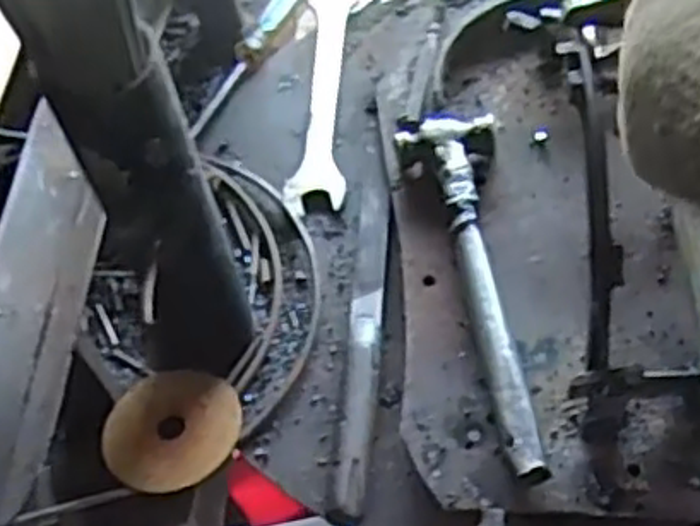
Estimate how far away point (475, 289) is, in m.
0.538
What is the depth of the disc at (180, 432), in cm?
54.5
